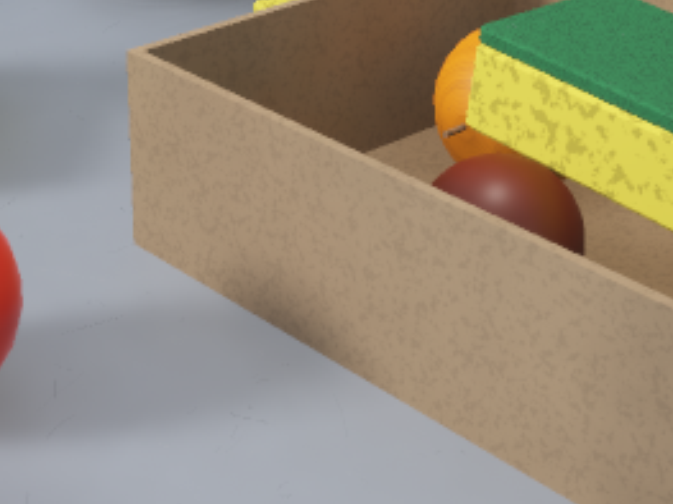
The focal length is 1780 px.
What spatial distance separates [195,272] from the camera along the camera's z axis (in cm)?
62.0

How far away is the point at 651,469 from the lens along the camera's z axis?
48.3cm

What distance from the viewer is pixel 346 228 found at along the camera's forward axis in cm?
54.9

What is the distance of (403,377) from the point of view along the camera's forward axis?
0.551 meters

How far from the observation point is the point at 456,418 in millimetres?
538

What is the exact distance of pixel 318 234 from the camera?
1.838ft

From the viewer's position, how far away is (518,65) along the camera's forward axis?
573 millimetres
